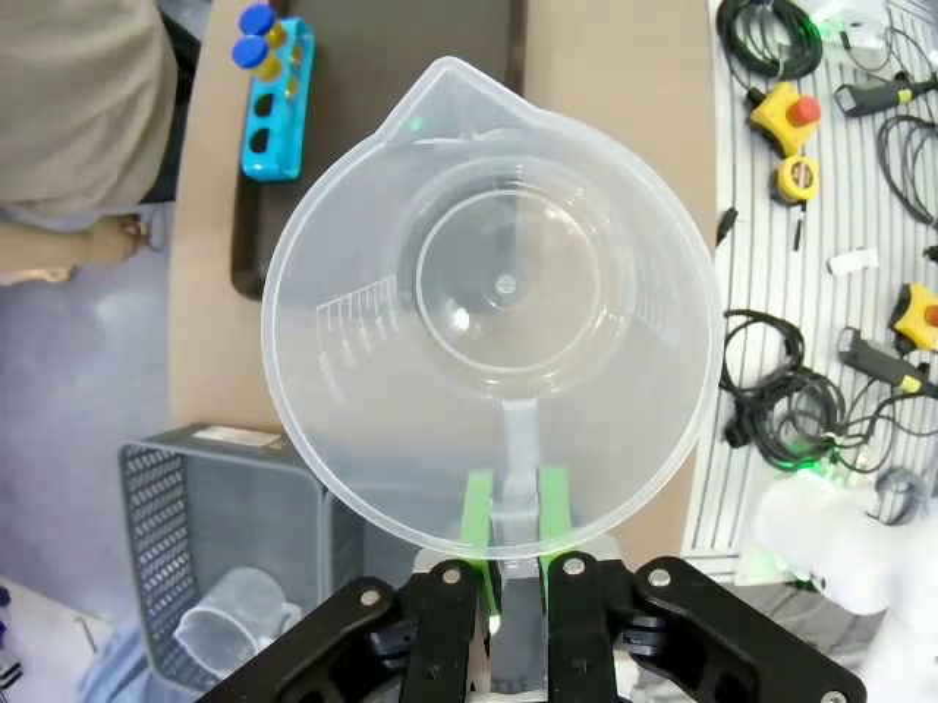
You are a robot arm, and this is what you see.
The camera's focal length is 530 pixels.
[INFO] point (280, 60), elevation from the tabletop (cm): 6.8
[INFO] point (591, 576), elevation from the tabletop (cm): 43.6
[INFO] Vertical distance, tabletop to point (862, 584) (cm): 11.7
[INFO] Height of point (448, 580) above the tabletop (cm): 43.4
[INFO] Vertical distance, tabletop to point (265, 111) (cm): 5.0
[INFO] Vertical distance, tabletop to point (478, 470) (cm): 39.5
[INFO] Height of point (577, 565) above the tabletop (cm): 43.1
